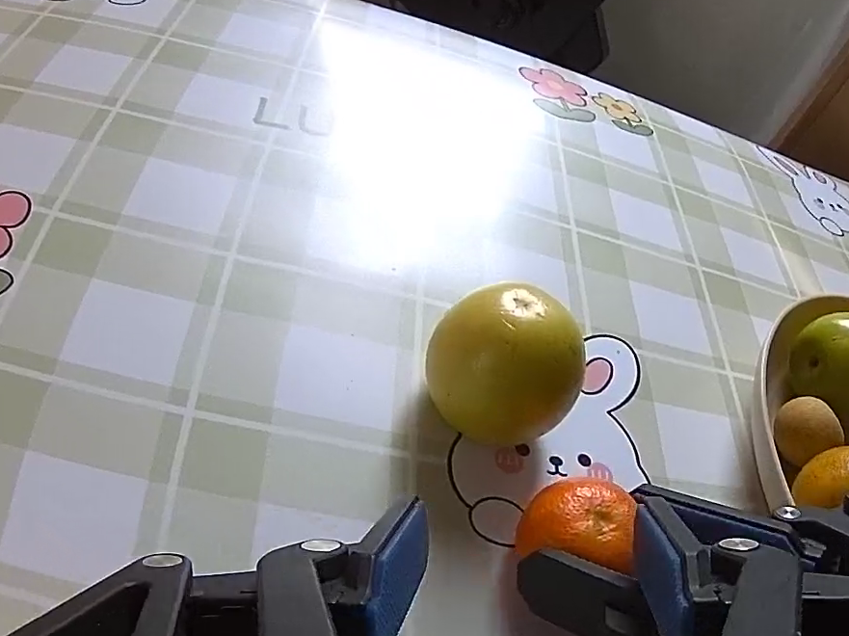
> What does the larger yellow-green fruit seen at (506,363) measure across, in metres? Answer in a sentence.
To fit around the larger yellow-green fruit seen at (506,363), the fingers should spread 0.046m.
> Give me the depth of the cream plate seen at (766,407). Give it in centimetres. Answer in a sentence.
Seen from the camera, the cream plate seen at (766,407) lies at a depth of 23.6cm.
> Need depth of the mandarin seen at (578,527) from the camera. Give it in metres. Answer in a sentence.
The range from the camera to the mandarin seen at (578,527) is 0.174m.
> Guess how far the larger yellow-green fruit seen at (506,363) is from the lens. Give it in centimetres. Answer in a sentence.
The estimated depth of the larger yellow-green fruit seen at (506,363) from the camera is 18.9cm.
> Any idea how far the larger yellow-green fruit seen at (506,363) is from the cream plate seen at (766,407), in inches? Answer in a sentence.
The vector from the larger yellow-green fruit seen at (506,363) to the cream plate seen at (766,407) has a length of 3.9in.
